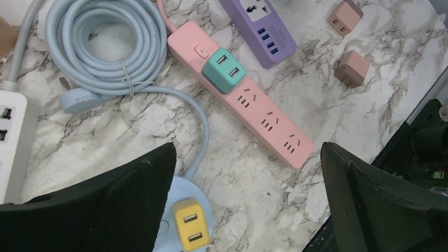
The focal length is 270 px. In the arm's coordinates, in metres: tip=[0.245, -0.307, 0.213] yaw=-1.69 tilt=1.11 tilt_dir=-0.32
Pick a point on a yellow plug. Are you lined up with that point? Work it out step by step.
Yellow plug: pixel (191, 226)
Spot straight below the gripper: (194, 158)
Gap right in the picture ≈ -0.008 m
Gap up in the picture ≈ -0.064 m
Picture right, in the arm's axes = (cos(yaw), sin(yaw)) = (cos(-1.69), sin(-1.69)) = (-0.119, -0.993)
Picture up, in the arm's axes = (-sin(yaw), cos(yaw)) = (0.993, -0.119)
Move = gap right × picture right + gap up × picture up = -0.008 × (-0.119, -0.993) + (-0.064) × (0.993, -0.119) = (-0.063, 0.016) m
Goal = tip + move = (0.245, -0.307) + (-0.063, 0.016) = (0.182, -0.291) m
Distance to move = √((-0.063)² + 0.016²) = 0.065 m
Lined up (within 0.02 m)? 0.065 ≥ 0.02, so no
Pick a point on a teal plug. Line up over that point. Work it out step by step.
Teal plug: pixel (223, 70)
Spot straight below the gripper: (194, 158)
Gap right in the picture ≈ 0.016 m
Gap up in the picture ≈ 0.090 m
Picture right, in the arm's axes = (cos(yaw), sin(yaw)) = (cos(-1.69), sin(-1.69)) = (-0.119, -0.993)
Picture up, in the arm's axes = (-sin(yaw), cos(yaw)) = (0.993, -0.119)
Move = gap right × picture right + gap up × picture up = 0.016 × (-0.119, -0.993) + 0.090 × (0.993, -0.119) = (0.087, -0.027) m
Goal = tip + move = (0.245, -0.307) + (0.087, -0.027) = (0.332, -0.334) m
Distance to move = √(0.087² + (-0.027)²) = 0.091 m
Lined up to begin with (within 0.02 m)? 0.091 ≥ 0.02, so no
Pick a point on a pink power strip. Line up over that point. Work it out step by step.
Pink power strip: pixel (248, 103)
Spot straight below the gripper: (194, 158)
Gap right in the picture ≈ 0.061 m
Gap up in the picture ≈ 0.068 m
Picture right, in the arm's axes = (cos(yaw), sin(yaw)) = (cos(-1.69), sin(-1.69)) = (-0.119, -0.993)
Picture up, in the arm's axes = (-sin(yaw), cos(yaw)) = (0.993, -0.119)
Move = gap right × picture right + gap up × picture up = 0.061 × (-0.119, -0.993) + 0.068 × (0.993, -0.119) = (0.060, -0.069) m
Goal = tip + move = (0.245, -0.307) + (0.060, -0.069) = (0.305, -0.376) m
Distance to move = √(0.060² + (-0.069)²) = 0.091 m
Lined up to begin with (within 0.02 m)? 0.091 ≥ 0.02, so no
